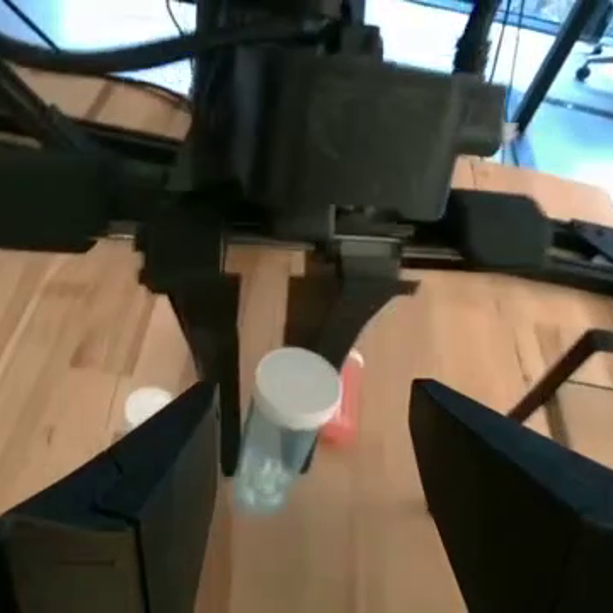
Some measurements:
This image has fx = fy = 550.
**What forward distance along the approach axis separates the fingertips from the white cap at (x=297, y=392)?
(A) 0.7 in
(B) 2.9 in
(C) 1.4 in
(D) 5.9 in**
(C) 1.4 in

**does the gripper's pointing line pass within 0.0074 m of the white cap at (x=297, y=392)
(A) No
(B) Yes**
(A) No

